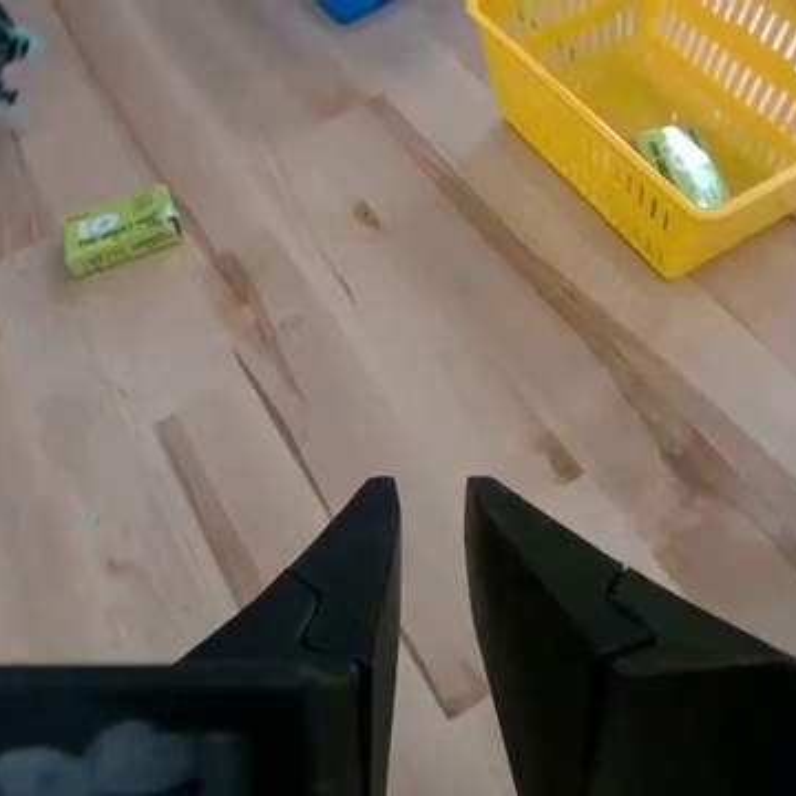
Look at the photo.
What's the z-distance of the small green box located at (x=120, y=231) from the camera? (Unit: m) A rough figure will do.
0.33 m.
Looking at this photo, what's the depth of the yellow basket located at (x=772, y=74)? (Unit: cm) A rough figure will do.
31 cm.
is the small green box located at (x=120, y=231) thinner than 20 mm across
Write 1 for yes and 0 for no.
0
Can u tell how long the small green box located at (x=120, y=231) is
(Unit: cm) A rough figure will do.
5 cm.
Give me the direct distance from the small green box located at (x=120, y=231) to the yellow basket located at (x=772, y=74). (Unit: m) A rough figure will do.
0.30 m.
